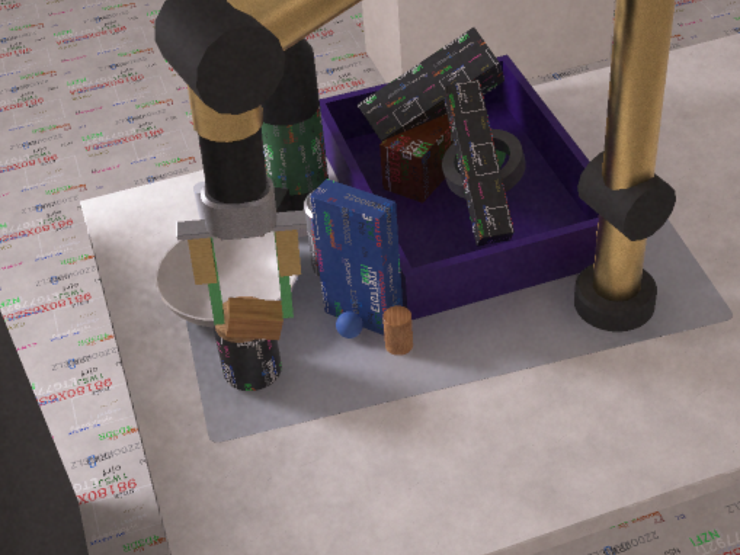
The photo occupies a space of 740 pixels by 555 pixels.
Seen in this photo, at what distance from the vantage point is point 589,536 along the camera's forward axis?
1952mm

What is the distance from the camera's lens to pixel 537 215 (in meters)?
1.57

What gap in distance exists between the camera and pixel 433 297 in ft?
4.68

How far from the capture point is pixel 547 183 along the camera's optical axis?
1.61m

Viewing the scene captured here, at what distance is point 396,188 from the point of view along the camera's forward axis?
5.289 feet

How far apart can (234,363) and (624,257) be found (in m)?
0.47

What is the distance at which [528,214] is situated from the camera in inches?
61.81

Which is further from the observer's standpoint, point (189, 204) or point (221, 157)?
point (189, 204)

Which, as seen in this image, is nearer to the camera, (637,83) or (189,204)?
(637,83)

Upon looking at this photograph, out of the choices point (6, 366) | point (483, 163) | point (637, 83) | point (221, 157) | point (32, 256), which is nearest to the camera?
point (221, 157)

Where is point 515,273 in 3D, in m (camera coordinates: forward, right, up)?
(1.447, 0.182, 0.005)

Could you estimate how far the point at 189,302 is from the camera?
1482 millimetres

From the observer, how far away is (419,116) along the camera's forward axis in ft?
5.17

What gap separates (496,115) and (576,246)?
0.36 metres

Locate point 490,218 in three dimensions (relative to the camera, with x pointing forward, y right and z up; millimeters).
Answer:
(1442, 150, 73)

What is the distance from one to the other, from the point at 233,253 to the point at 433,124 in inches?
12.99

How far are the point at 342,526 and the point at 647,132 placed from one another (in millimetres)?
528

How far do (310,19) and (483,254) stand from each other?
55.7cm

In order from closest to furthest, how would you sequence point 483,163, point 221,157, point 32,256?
1. point 221,157
2. point 483,163
3. point 32,256

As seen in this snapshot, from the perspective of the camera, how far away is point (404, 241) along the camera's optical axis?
5.072ft

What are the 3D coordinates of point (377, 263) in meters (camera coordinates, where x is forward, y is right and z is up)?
(1.344, 0.008, 0.016)

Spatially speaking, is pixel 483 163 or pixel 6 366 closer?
pixel 483 163

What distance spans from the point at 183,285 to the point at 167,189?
8.76 inches
